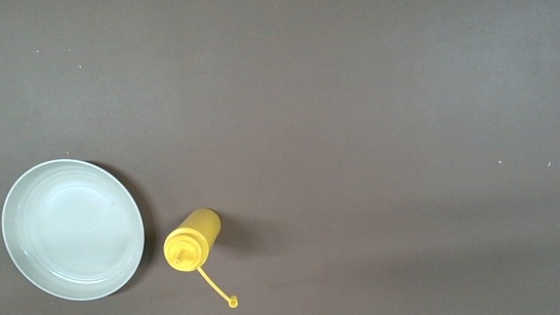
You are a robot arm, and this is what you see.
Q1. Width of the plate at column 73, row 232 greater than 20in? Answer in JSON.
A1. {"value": false}

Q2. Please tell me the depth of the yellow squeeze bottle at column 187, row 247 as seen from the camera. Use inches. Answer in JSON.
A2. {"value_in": 16.1}

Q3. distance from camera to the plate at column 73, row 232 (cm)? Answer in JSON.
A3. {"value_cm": 55.7}

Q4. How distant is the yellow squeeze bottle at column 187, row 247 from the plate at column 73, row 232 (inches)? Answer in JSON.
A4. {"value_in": 9.6}

